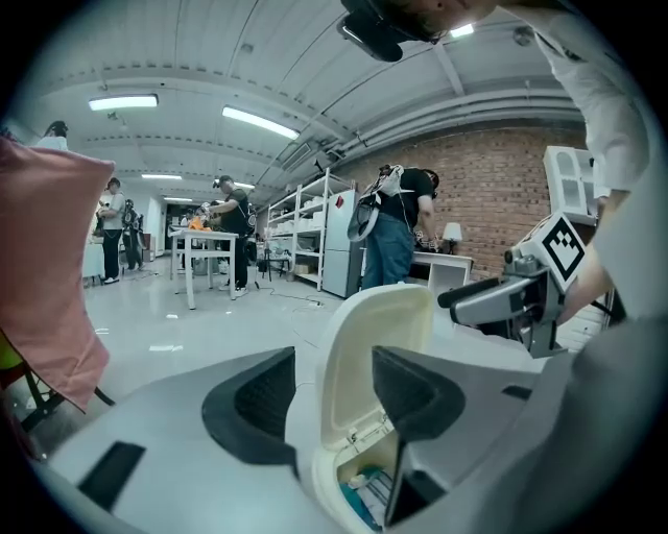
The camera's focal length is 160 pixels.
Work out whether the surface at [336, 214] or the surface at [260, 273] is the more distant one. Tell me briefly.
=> The surface at [260, 273] is the more distant one.
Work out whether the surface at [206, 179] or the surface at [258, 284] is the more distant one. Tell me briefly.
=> The surface at [206, 179] is the more distant one.
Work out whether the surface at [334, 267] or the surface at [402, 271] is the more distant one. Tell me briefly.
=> The surface at [334, 267] is the more distant one.
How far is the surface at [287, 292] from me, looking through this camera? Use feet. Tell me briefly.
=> About 7.6 feet from the camera.
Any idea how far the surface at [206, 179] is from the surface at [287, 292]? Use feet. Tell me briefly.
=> Roughly 15.9 feet in a straight line.
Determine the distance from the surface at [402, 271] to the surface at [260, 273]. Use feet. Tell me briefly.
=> About 10.7 feet apart.
